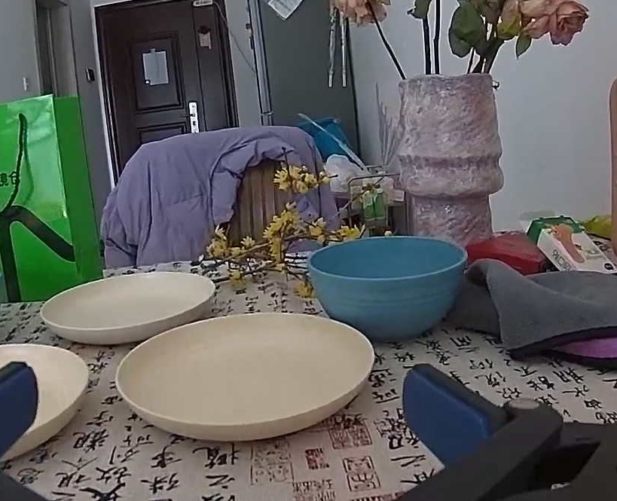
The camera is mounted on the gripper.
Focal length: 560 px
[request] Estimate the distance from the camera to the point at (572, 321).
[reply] roughly 40.8 centimetres
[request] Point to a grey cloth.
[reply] (575, 303)
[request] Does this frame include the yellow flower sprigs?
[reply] yes
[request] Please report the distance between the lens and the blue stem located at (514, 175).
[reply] no blue stem in this image
